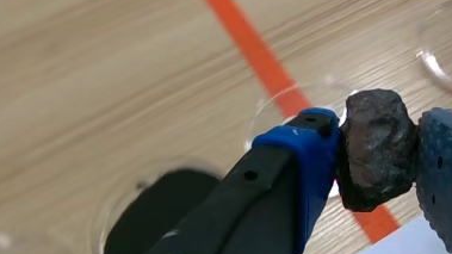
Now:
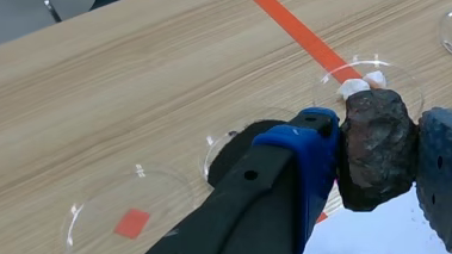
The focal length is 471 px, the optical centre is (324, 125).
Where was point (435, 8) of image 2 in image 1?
[417, 4]
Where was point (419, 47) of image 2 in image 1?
[389, 63]
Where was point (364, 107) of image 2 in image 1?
moved
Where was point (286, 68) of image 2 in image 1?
[219, 88]
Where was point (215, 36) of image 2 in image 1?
[138, 33]
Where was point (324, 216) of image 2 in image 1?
out of view
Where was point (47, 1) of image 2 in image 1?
out of view
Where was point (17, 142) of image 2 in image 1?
out of view
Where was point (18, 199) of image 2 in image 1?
out of view
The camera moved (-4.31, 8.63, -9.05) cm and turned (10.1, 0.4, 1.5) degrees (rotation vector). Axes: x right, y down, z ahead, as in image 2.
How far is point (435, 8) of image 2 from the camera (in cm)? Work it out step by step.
Same point in image 1: (417, 4)
Lens distortion: small
With the camera's turn undone = (417, 4) rotated by (-10.1, -0.4, -1.5) degrees = (409, 87)
Shift in y = 87 - 8 = 79 px
Pixels from centre = 87 - 125 = -38 px
Depth = (focal length * move down - pixels from centre * move ahead) / shift = (471 * 8.63 - (-38) * (-9.05)) / 79 = (4064.73 - 343.9) / 79 = 3720.83 / 79 = 47.1 cm
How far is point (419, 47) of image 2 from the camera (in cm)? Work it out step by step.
Same point in image 1: (389, 63)
Lens distortion: small
With the camera's turn undone = (389, 63) rotated by (-10.1, -0.4, -1.5) degrees = (385, 145)
Shift in y = 145 - 47 = 98 px
Pixels from centre = 145 - 125 = 20 px
Depth = (focal length * move down - pixels from centre * move ahead) / shift = (471 * 8.63 - 20 * (-9.05)) / 98 = (4064.73 - (-181)) / 98 = 4245.73 / 98 = 43.3 cm
